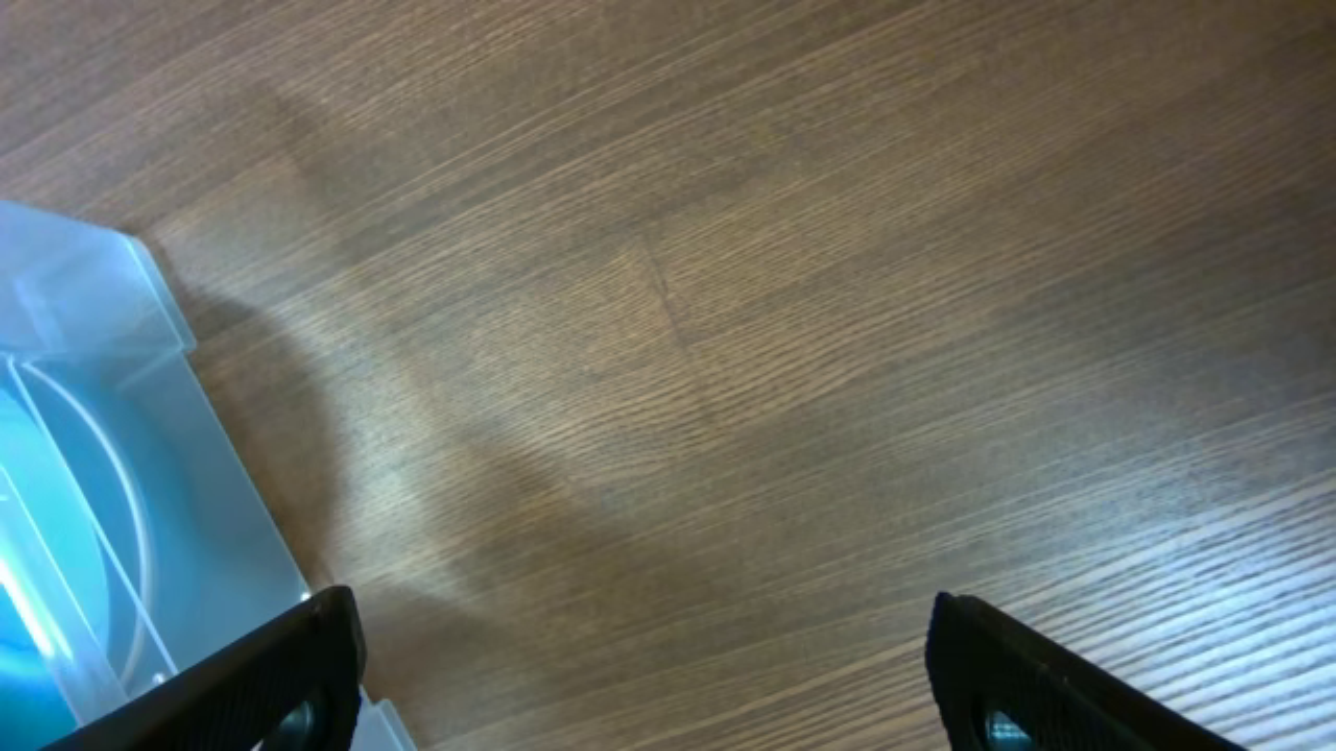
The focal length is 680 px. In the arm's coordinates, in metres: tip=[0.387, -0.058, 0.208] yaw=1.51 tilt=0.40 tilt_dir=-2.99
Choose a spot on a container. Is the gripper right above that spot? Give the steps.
Container: at (147, 562)
Going straight down, the gripper lands at: (705, 429)
Error right in the picture: about -0.222 m
Error up in the picture: about -0.052 m
Picture right, in the arm's axes = (cos(yaw), sin(yaw)) = (cos(1.51), sin(1.51)) = (0.061, 0.998)
Picture up, in the arm's axes = (-sin(yaw), cos(yaw)) = (-0.998, 0.061)
Move = error right * picture right + error up * picture up = -0.222 * (0.061, 0.998) + (-0.052) * (-0.998, 0.061) = (0.038, -0.225) m
New position = tip + move = (0.387, -0.058) + (0.038, -0.225) = (0.425, -0.283) m
Distance to move = sqrt(0.038^2 + (-0.225)^2) = 0.228 m
Lined up (within 0.02 m)? 0.228 >= 0.02, so no
